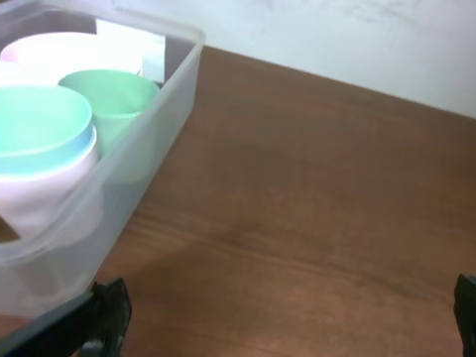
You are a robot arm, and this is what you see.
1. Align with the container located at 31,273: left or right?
left
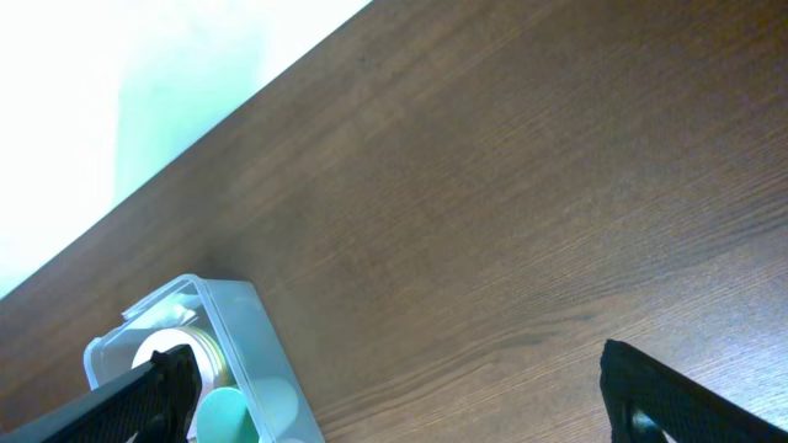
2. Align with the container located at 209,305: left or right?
left
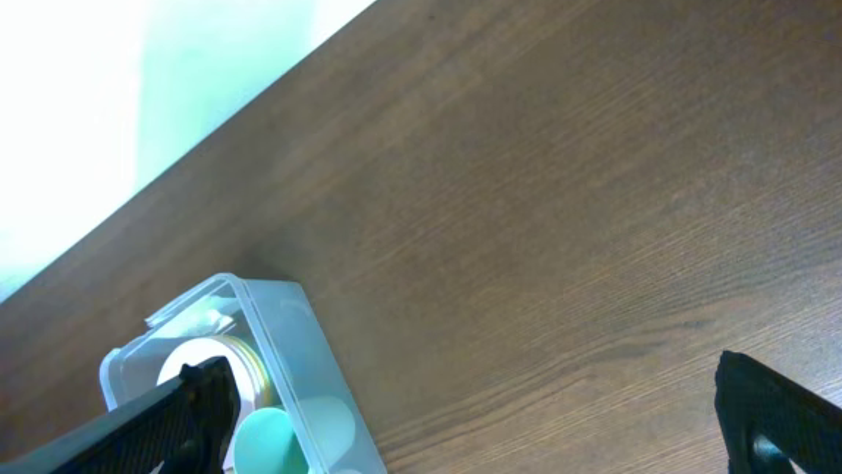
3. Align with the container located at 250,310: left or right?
left
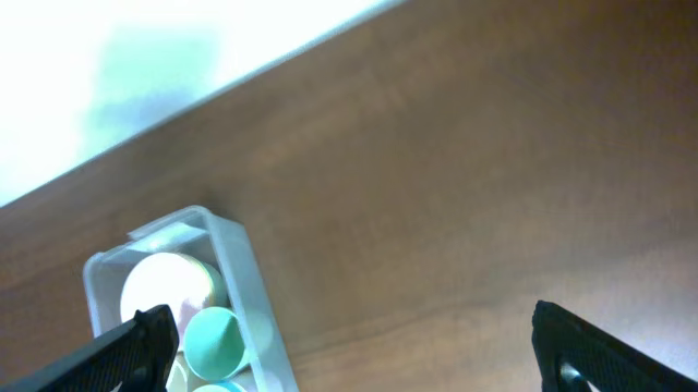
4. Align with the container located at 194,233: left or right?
left
